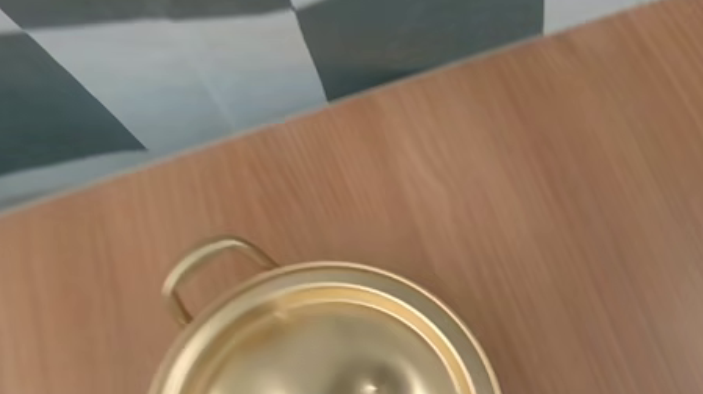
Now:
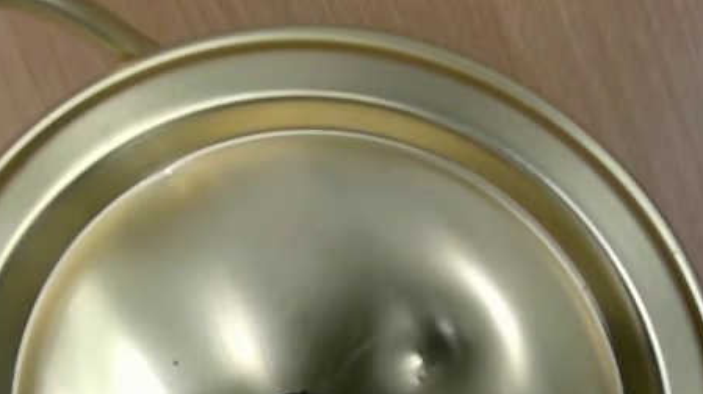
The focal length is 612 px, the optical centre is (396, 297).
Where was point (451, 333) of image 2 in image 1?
[388, 379]
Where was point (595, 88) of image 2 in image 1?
[477, 295]
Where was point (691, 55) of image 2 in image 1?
[523, 281]
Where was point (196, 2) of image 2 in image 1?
[285, 253]
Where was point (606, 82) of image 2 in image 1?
[482, 292]
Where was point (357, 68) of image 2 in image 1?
[355, 274]
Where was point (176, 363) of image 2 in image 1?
[269, 392]
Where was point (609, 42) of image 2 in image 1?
[483, 275]
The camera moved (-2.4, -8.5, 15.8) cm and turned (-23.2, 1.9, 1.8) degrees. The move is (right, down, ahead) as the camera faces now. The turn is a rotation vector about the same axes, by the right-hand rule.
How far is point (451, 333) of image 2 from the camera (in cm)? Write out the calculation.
Match in image 1: (388, 379)
Lens distortion: small
Without the rotation = (388, 379) rotated by (23.2, -1.9, -1.8) degrees = (366, 127)
Shift in y = 127 - 333 = -206 px
Pixels from centre = 127 - 297 = -170 px
Depth = (focal length · move down - pixels from centre · move ahead) / shift = (612 · (-8.5) - (-170) · 15.8) / (-206) = (-5202 - (-2686)) / (-206) = -2516 / (-206) = 12.2 cm
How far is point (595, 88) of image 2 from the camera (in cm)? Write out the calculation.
Match in image 1: (477, 295)
Lens distortion: small
Without the rotation = (477, 295) rotated by (23.2, -1.9, -1.8) degrees = (458, 30)
Shift in x = 458 - 595 = -137 px
Pixels from centre = 458 - 396 = 62 px
Depth = (focal length · move right - pixels from centre · move ahead) / shift = (612 · (-2.4) - 62 · 15.8) / (-137) = (-1468.8 - 979.6) / (-137) = -2448.4 / (-137) = 17.9 cm
